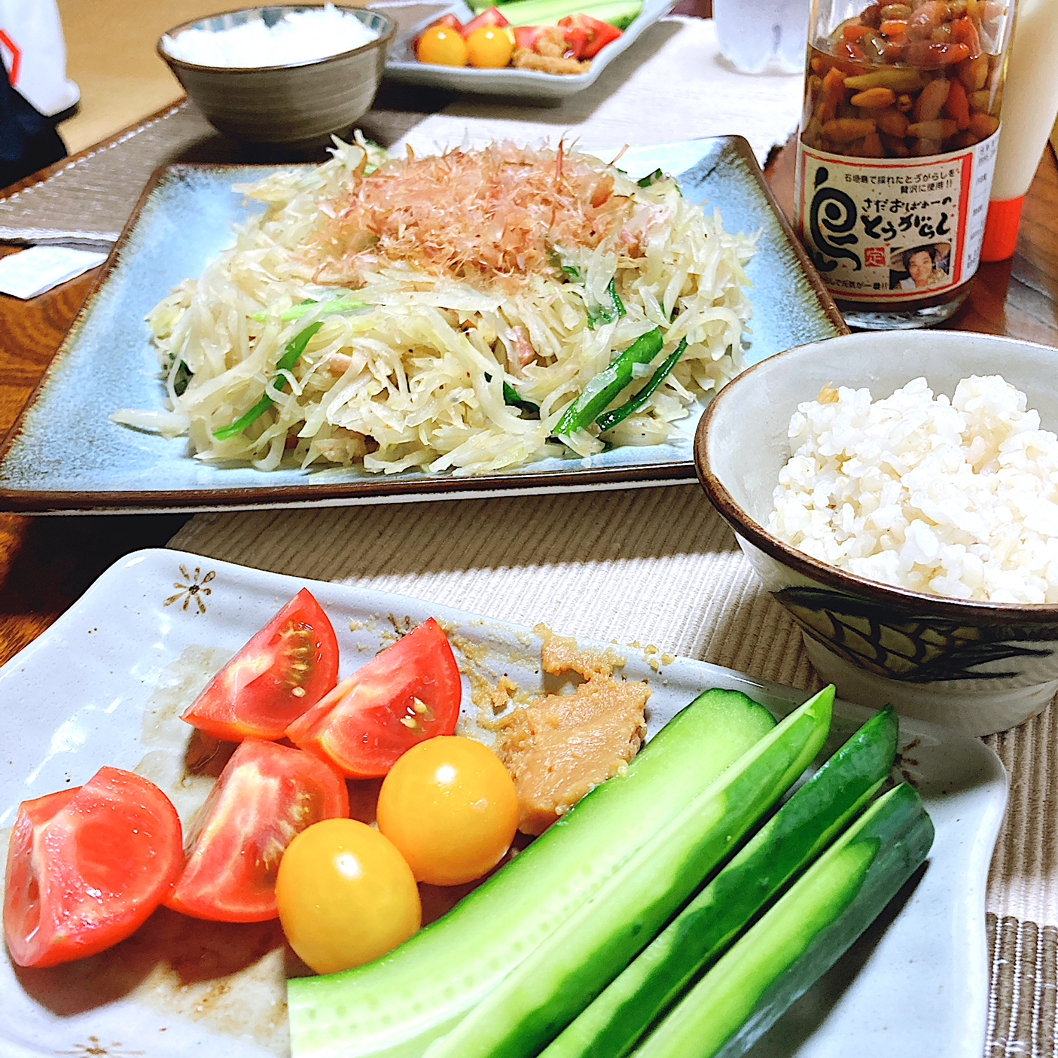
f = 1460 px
Input: What width must the gripper clear to close on the yellow cherry tomato at (345, 895)? Measure in millimetres. Roughly is fine.
Output: around 27 mm
Input: Which of these is closer to the viewer: the tomato wedge at (252, 829) or the orange plastic lid at (1001, 229)?
Output: the tomato wedge
Input: Give an estimate of the distance between the tomato wedge at (252, 829) and the orange plastic lid at (1001, 229). Measure in millimetres. Roughly is fine.
Output: around 316 mm
